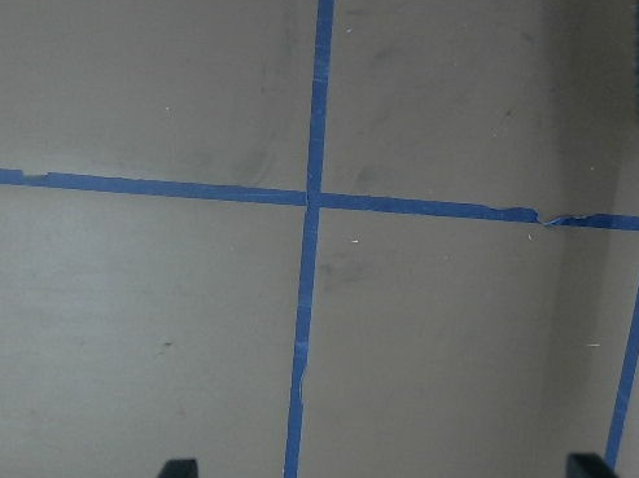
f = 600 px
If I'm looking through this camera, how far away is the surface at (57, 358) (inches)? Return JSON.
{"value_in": 16.8}
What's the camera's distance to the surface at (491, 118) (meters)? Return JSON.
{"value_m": 0.393}
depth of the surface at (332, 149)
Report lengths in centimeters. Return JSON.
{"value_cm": 39.7}
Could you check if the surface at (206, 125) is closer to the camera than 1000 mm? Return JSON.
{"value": true}
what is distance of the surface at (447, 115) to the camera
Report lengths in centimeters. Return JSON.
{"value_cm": 39.3}
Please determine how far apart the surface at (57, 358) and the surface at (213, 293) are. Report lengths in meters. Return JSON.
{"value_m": 0.120}
